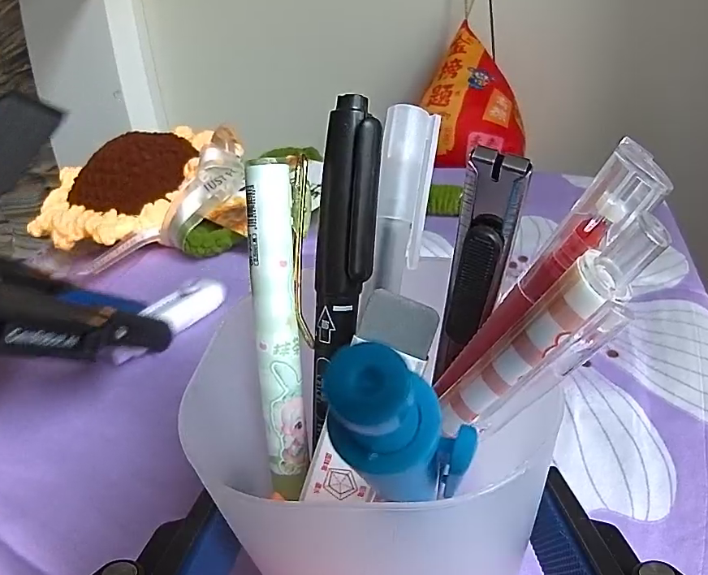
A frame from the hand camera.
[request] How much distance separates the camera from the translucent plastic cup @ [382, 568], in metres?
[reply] 0.076m
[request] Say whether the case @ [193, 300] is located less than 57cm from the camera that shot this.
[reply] yes
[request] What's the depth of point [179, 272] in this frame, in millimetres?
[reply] 343mm
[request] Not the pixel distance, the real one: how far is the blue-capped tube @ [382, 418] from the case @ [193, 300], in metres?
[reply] 0.241m
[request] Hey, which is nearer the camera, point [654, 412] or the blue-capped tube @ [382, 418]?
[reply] the blue-capped tube @ [382, 418]
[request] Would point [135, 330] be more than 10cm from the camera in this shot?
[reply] yes
